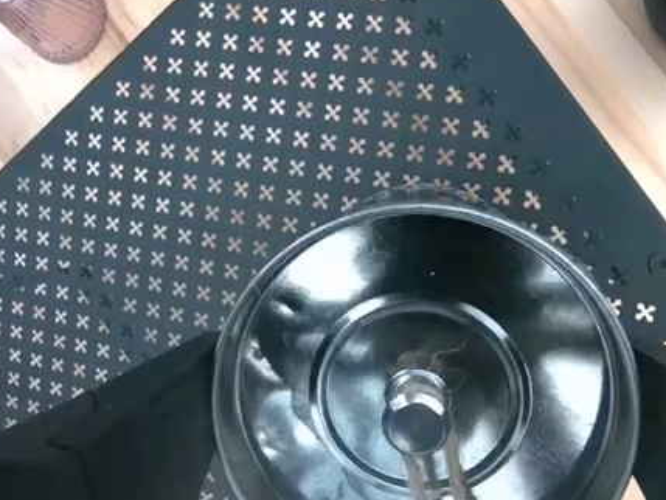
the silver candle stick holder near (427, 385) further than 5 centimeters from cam Yes
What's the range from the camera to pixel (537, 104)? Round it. Approx. 18 centimeters
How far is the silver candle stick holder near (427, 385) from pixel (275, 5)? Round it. Approx. 17 centimeters
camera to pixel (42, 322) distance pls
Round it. Approx. 24 centimeters
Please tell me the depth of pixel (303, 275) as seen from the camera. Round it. Approx. 9 centimeters
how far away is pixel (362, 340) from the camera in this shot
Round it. Approx. 9 centimeters
